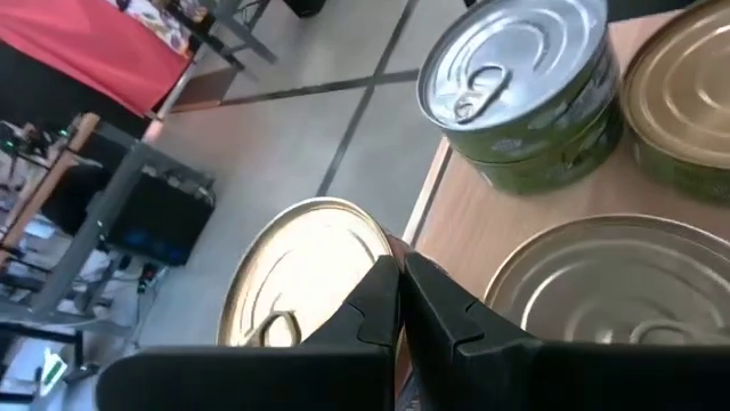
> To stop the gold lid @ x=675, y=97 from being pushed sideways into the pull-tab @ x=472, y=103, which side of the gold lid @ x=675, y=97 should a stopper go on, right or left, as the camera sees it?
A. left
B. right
A.
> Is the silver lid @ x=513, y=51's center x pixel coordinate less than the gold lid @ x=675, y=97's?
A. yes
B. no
A.
